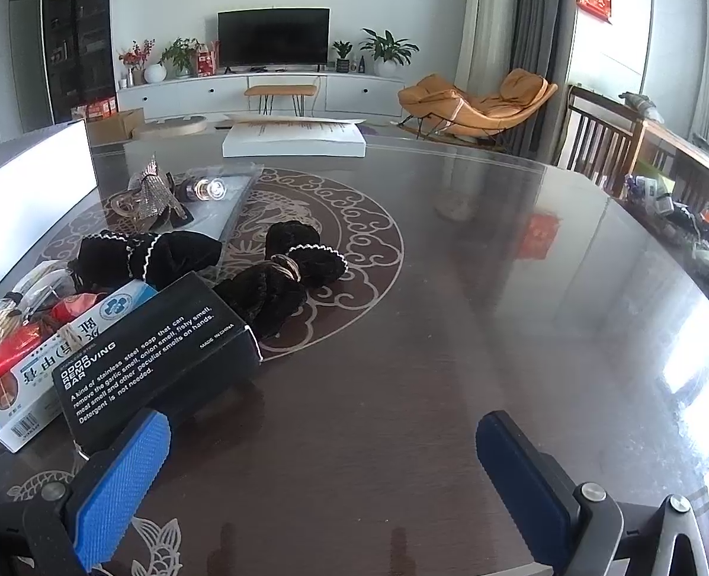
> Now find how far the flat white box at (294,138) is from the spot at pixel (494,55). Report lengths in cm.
~259.1 cm
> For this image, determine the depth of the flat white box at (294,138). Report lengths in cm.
~49.1 cm
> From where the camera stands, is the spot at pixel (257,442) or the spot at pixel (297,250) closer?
The spot at pixel (257,442)
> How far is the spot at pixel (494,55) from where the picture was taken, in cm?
~220.6 cm
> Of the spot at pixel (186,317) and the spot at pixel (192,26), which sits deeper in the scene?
The spot at pixel (192,26)
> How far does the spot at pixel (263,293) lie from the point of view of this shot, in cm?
~20.8 cm
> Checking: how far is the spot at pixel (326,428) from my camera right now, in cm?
~18.0 cm
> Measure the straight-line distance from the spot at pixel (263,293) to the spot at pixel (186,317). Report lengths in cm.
~5.4 cm
